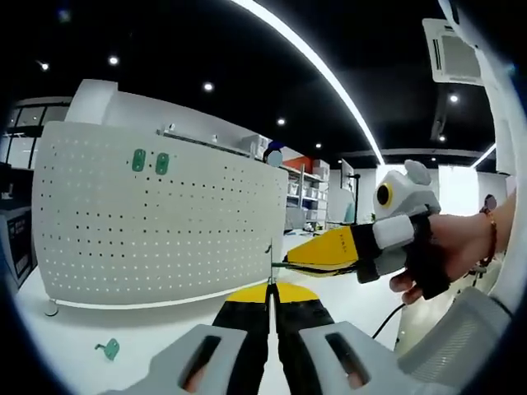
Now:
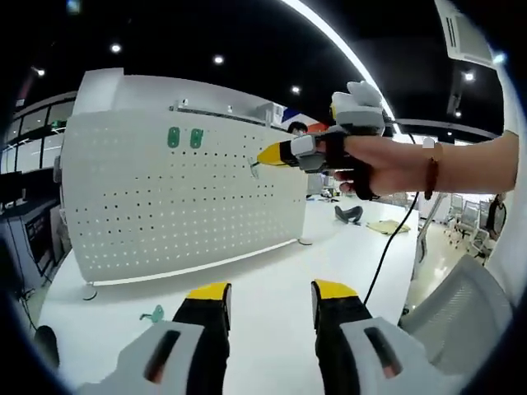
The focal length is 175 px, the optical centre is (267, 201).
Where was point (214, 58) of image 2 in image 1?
[204, 85]
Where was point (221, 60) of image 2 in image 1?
[210, 87]
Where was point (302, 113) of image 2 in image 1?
[287, 146]
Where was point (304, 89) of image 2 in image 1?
[289, 121]
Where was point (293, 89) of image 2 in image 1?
[279, 121]
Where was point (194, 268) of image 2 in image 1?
[166, 303]
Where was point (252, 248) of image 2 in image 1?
[229, 286]
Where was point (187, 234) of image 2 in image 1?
[159, 266]
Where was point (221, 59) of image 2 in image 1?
[211, 87]
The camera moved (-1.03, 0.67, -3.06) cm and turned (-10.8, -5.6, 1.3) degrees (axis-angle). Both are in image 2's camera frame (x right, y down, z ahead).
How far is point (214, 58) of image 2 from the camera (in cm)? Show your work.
Match in image 1: (204, 85)
Lens distortion: too large to triangulate
Estimated depth: about 198.8 cm
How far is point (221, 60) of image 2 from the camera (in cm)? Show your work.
Match in image 1: (210, 87)
Lens distortion: too large to triangulate
Estimated depth: about 204.9 cm
